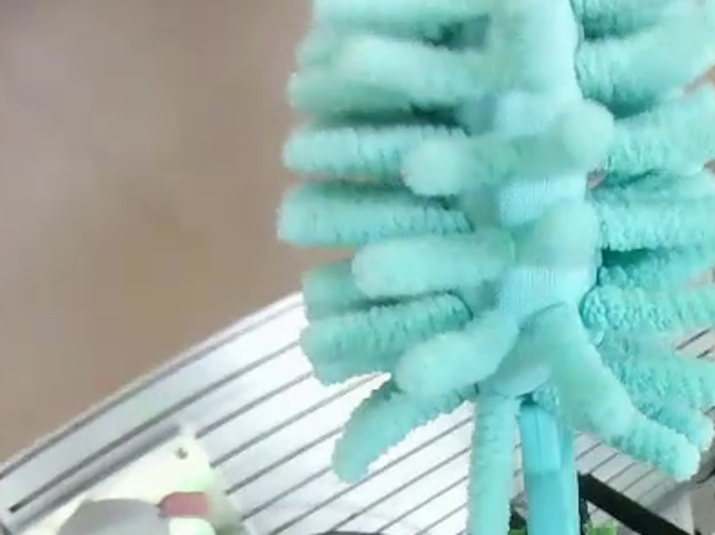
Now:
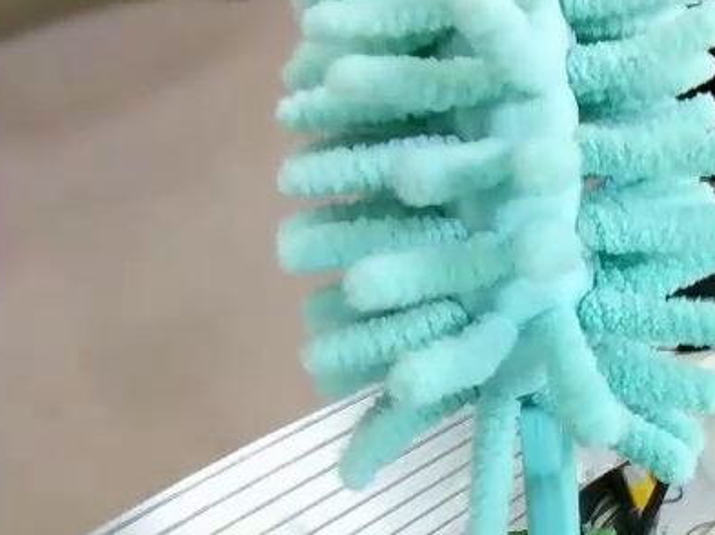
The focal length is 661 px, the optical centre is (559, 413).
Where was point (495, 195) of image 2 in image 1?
moved
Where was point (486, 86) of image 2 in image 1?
moved
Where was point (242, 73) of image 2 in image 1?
out of view
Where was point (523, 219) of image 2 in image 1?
moved
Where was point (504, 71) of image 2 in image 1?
moved
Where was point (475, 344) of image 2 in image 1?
moved
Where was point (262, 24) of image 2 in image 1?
out of view
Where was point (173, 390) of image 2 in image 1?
hidden
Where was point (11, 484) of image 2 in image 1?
[57, 288]
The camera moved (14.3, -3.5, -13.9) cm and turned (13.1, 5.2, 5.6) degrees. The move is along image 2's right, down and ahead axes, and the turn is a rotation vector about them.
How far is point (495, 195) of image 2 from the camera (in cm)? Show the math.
Same point in image 1: it moved, so can't triangulate
Depth by eye ≈ 9.6 cm
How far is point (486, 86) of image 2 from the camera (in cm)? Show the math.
Same point in image 1: it moved, so can't triangulate
Depth by eye ≈ 8.9 cm
